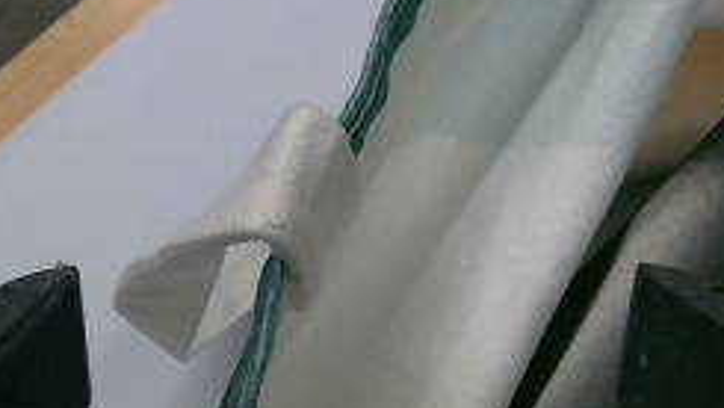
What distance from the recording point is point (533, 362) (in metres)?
0.153

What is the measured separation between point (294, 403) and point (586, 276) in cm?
7.8

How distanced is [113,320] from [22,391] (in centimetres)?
19.2

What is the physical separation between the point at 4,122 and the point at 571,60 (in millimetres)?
334

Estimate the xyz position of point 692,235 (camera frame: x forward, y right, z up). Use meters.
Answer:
(0.166, 0.079, -0.008)

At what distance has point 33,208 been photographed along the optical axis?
0.977ft

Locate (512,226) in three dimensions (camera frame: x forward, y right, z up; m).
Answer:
(0.155, 0.034, -0.006)

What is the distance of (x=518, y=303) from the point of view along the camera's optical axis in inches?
5.75

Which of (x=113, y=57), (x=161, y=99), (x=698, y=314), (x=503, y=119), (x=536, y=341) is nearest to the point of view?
(x=698, y=314)

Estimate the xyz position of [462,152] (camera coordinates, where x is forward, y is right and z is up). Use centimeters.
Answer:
(16.6, 2.4, 1.3)

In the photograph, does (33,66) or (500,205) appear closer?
(500,205)

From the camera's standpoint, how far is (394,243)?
0.158m

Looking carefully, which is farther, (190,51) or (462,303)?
(190,51)

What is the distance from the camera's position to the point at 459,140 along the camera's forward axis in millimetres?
167

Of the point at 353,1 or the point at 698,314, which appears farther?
the point at 353,1

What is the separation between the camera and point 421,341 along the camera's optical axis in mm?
148

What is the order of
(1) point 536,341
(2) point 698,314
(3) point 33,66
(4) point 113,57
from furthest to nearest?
(3) point 33,66, (4) point 113,57, (1) point 536,341, (2) point 698,314

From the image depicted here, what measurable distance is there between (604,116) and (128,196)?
211 mm

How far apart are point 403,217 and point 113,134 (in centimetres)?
21.0

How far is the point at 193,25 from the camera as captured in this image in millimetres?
353

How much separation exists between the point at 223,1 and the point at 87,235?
0.512 ft

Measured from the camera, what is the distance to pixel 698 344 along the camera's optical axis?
8.4cm

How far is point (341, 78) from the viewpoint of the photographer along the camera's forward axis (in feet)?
0.997
